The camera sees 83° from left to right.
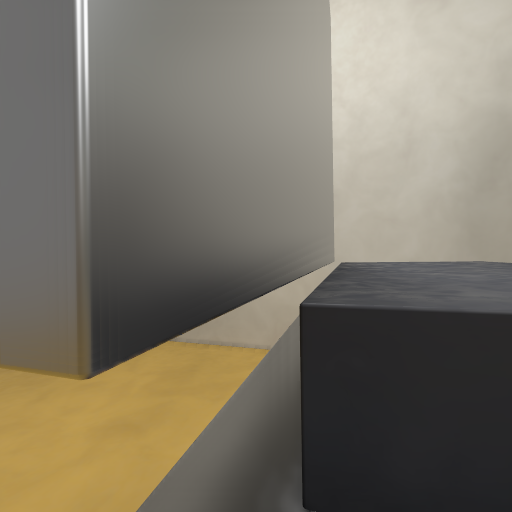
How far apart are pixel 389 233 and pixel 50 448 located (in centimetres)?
248.8

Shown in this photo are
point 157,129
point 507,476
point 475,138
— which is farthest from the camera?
point 475,138

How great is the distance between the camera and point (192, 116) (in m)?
0.082

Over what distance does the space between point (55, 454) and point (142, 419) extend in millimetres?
385

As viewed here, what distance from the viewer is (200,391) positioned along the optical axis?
1.854 metres

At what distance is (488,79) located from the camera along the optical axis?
2.129 meters

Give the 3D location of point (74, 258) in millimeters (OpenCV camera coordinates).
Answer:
(-30, 0, 48)

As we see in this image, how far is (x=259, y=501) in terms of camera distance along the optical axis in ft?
0.430

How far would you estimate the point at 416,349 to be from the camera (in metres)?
0.113

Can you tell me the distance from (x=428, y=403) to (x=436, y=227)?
8.264ft

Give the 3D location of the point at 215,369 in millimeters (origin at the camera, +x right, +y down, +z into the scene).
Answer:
(-308, 864, 2210)

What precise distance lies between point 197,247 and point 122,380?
2.332m

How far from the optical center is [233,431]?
0.184 metres

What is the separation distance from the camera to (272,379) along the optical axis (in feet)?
0.851

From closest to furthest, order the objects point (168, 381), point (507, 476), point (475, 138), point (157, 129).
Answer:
point (157, 129) < point (507, 476) < point (168, 381) < point (475, 138)

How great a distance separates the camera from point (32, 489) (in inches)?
42.76

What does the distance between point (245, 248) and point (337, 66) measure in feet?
9.551

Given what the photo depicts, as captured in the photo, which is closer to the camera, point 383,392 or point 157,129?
point 157,129

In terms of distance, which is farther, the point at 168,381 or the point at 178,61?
the point at 168,381

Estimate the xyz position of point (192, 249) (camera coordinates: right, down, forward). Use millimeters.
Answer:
(-18, -2, 81)

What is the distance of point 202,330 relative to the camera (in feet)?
9.382

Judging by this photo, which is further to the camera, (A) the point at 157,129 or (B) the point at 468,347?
(B) the point at 468,347

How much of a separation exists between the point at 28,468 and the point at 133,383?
798 mm
